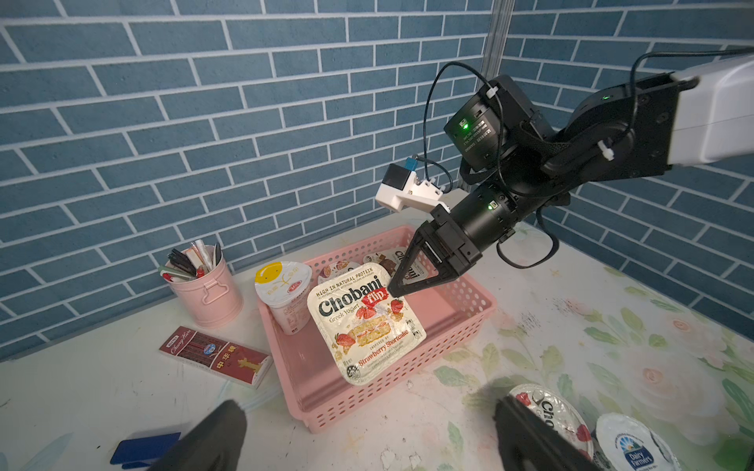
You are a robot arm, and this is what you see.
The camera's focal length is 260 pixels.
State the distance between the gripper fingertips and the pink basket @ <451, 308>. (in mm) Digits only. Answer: 439
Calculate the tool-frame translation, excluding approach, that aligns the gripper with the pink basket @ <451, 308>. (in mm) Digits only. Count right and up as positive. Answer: 159, -228
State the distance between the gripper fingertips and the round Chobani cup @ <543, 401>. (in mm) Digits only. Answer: 359
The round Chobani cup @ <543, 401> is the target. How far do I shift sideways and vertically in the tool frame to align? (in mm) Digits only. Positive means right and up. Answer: 227, -227
